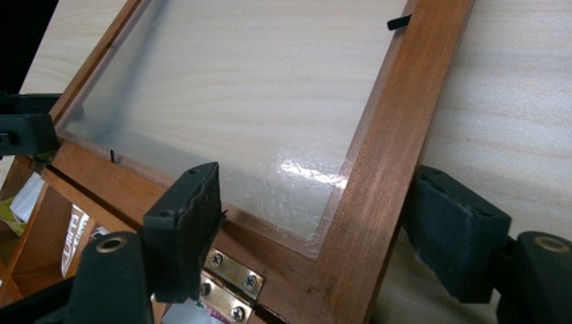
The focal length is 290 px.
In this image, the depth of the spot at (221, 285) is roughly 0.093 meters.
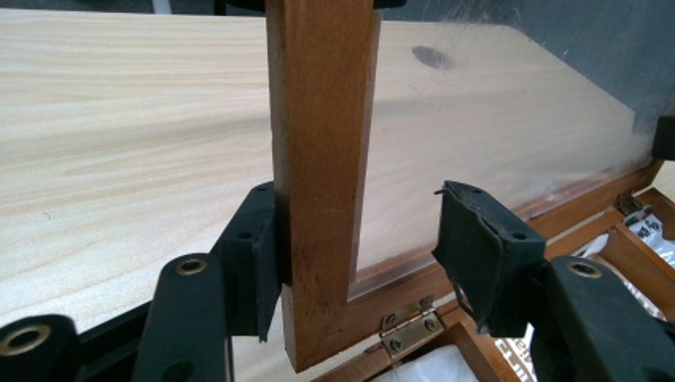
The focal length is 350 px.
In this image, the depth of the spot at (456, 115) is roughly 0.095 meters.
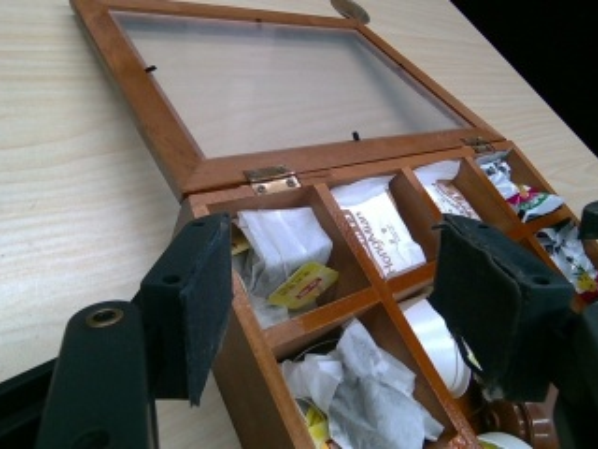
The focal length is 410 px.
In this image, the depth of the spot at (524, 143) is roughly 0.436 meters.
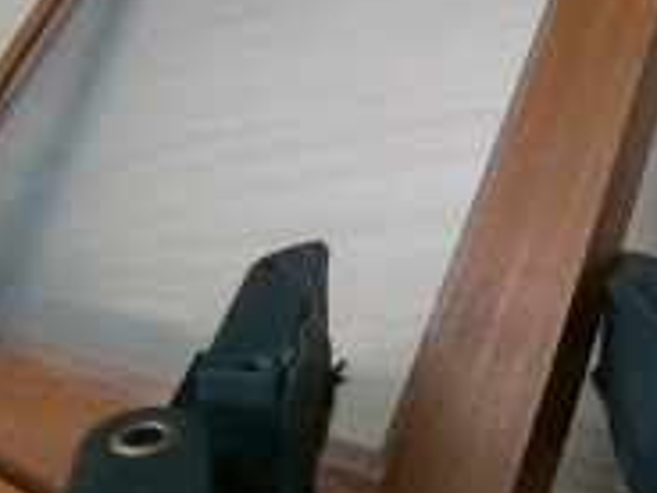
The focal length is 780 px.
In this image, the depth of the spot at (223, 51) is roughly 0.247 meters.
